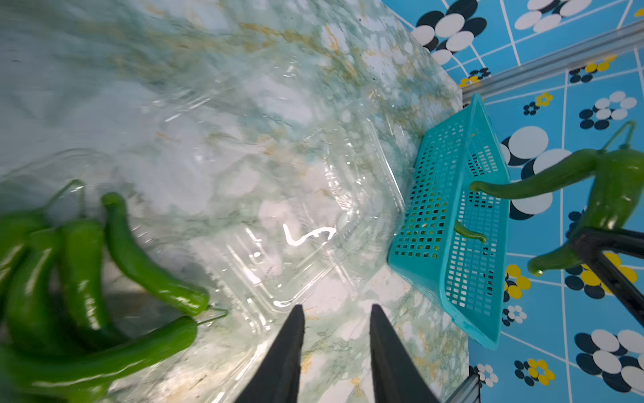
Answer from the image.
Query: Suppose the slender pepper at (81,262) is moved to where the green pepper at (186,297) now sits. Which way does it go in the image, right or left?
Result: right
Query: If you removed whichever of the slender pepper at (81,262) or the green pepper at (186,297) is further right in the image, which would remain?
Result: the slender pepper
